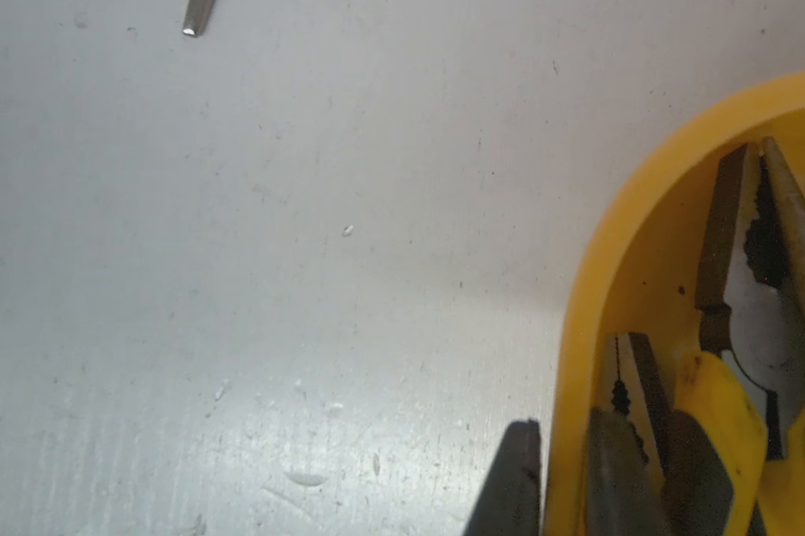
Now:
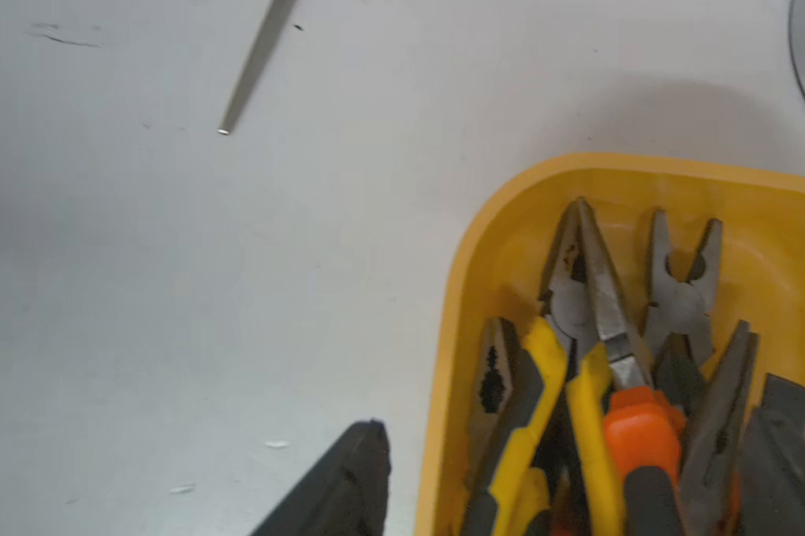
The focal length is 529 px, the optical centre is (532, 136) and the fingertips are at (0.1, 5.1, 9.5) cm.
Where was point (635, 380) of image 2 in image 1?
out of view
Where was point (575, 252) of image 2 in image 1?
[765, 235]
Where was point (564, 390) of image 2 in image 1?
[761, 490]
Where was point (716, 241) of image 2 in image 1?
out of view
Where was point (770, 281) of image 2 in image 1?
out of view
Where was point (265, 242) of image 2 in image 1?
[266, 198]
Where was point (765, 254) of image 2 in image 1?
out of view
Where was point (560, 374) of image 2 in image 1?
[758, 466]
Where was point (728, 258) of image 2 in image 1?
out of view
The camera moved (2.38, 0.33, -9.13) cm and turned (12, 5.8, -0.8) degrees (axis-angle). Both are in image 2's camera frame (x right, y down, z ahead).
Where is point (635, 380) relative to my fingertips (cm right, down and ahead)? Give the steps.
In image 1: out of view, so can't triangulate
Depth by eye: about 17.4 cm
Right of the camera: about 3.3 cm
Down from the camera: about 7.5 cm
From the fingertips = (right, down, depth) - fingertips = (3.3, 7.5, 17.4) - (0.1, 5.1, 9.5) = (3.2, 2.4, 7.9) cm
Is that point where the fingertips would close? no
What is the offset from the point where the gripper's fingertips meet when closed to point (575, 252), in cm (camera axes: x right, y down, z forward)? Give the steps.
In image 1: (765, 235)
Lens distortion: small
With the camera's turn undone = (765, 235) rotated by (-12, -5.8, 0.8) degrees = (714, 353)
Parallax in x = 714 - 575 = 139 px
Pixels from centre = 714 - 532 = 182 px
Depth = (focal length * move right - pixels from centre * move ahead) / parallax = (529 * 2.38 - 182 * (-9.13)) / 139 = (1259.02 - (-1661.66)) / 139 = 2920.68 / 139 = 21.0 cm
Right of the camera: about 1.7 cm
Down from the camera: about 4.3 cm
From the fingertips = (right, down, depth) - fingertips = (1.7, 4.3, 21.0) - (0.1, 5.1, 9.5) = (1.6, -0.8, 11.5) cm
Is that point where the fingertips would close? no
